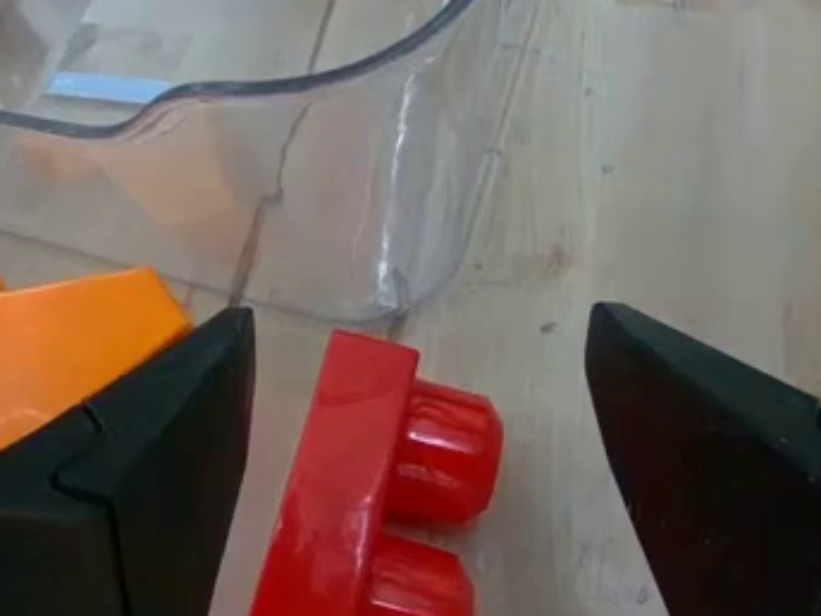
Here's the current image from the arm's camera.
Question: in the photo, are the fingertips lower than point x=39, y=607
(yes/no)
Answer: No

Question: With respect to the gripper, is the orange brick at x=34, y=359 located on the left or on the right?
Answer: Left

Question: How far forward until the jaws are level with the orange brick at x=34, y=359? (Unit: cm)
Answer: 5.0 centimeters

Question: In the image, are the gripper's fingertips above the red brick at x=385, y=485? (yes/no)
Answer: Yes

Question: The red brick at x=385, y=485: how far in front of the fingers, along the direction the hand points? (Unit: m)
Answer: 0.021 meters

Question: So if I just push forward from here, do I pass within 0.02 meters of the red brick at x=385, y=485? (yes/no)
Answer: No

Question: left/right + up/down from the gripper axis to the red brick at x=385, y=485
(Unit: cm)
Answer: Left: 0.4 centimeters, down: 4.4 centimeters

